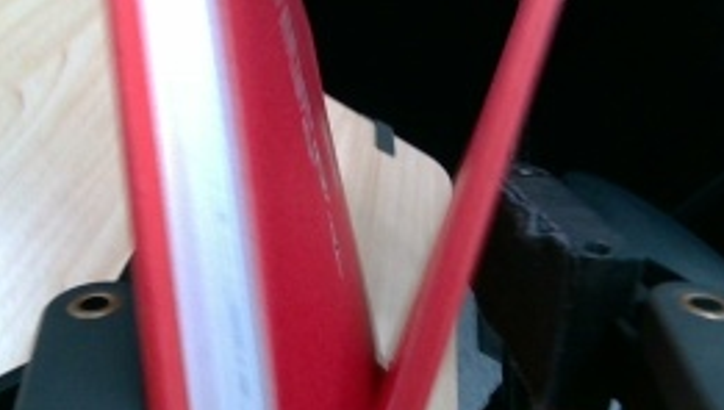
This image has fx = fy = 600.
Query: Is point (x=567, y=386) farther from the camera than point (x=436, y=195)?
(A) Yes
(B) No
Result: (B)
Query: Is point (x=611, y=289) farther from the camera than point (x=362, y=128)?
(A) Yes
(B) No
Result: (B)
Query: Is point (x=84, y=184) farther from the camera than point (x=190, y=101)?
(A) No
(B) Yes
Result: (B)
Query: Quick check: how far is point (x=567, y=386) from point (x=190, y=101)?
(A) 2.3cm
(B) 6.0cm
(C) 3.7cm
Result: (B)
Query: Let me know the depth of point (x=87, y=148).
(A) 18.2cm
(B) 37.6cm
Result: (B)
Query: In three-dimensional space, how far apart are point (x=84, y=184) and point (x=362, y=128)?
(A) 13.9cm
(B) 3.2cm
(C) 6.6cm
(D) 29.3cm
Result: (D)
